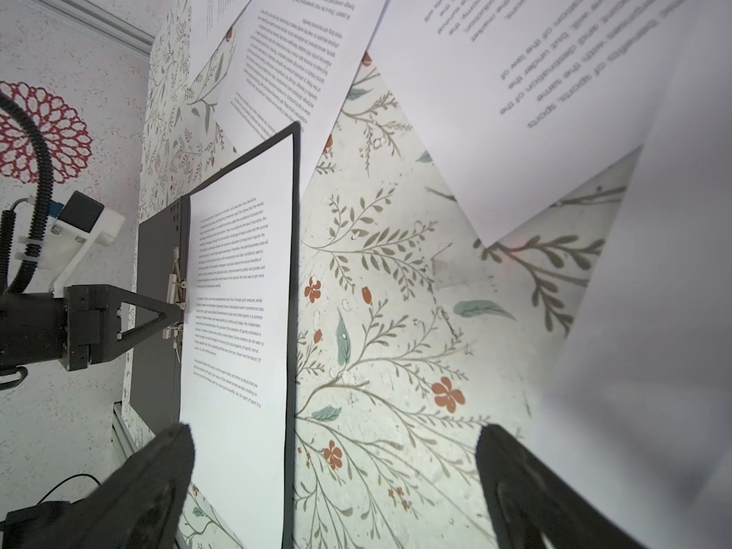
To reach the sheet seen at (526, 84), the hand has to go right.
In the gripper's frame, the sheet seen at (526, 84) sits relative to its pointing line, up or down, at 9.3 cm up.
